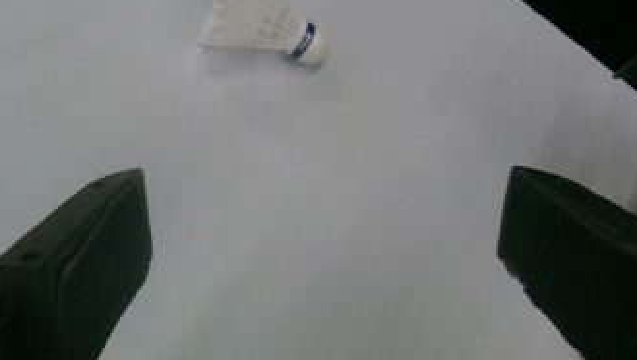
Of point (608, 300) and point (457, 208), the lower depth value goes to point (608, 300).
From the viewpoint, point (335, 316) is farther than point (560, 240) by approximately 5.6 inches.
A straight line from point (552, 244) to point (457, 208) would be 8.0 inches long.
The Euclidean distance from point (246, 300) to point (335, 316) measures 1.9 inches.
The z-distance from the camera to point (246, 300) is 8.3 inches.
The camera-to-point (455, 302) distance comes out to 10.0 inches.
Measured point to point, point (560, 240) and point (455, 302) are 7.3 inches apart.
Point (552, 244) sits 3.3 inches from the camera.
